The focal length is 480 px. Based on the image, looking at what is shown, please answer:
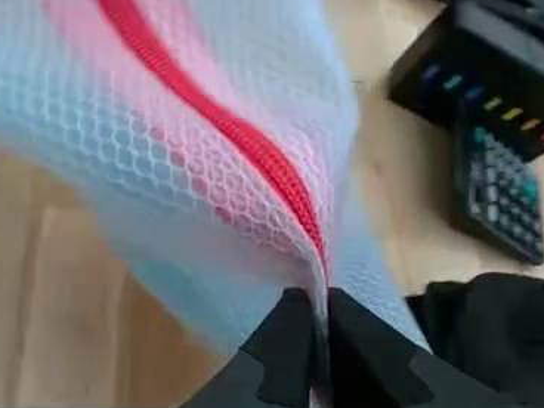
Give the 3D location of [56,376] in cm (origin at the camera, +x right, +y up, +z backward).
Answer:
(-11.5, -9.2, -24.9)

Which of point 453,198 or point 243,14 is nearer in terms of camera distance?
point 243,14

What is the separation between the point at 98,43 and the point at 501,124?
432 mm

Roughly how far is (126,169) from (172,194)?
13mm

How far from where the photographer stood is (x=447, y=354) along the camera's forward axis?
0.727ft

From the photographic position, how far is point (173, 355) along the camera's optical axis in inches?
10.98

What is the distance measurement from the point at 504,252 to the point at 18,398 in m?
0.40

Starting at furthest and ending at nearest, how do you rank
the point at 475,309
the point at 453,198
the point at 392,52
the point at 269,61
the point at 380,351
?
1. the point at 392,52
2. the point at 453,198
3. the point at 475,309
4. the point at 269,61
5. the point at 380,351

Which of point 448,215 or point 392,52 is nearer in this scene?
point 448,215

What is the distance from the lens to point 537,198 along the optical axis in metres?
0.47

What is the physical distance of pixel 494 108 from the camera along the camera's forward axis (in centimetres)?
45.5

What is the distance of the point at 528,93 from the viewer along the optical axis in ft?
1.43

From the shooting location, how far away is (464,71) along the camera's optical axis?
0.43 m

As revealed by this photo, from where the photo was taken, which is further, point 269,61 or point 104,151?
point 269,61

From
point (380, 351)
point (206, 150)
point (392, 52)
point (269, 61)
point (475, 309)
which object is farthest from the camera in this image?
point (392, 52)

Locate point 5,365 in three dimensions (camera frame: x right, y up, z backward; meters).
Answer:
(-0.139, -0.084, -0.242)

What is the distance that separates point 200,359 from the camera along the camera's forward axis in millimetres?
283

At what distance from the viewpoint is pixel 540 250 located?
435 mm

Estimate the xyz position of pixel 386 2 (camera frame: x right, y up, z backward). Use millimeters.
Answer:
(131, 231, -556)

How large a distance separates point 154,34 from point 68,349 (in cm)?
19.1

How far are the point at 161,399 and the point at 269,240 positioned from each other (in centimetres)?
19.5

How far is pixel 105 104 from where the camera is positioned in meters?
0.12

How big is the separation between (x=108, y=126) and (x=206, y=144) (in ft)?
0.08
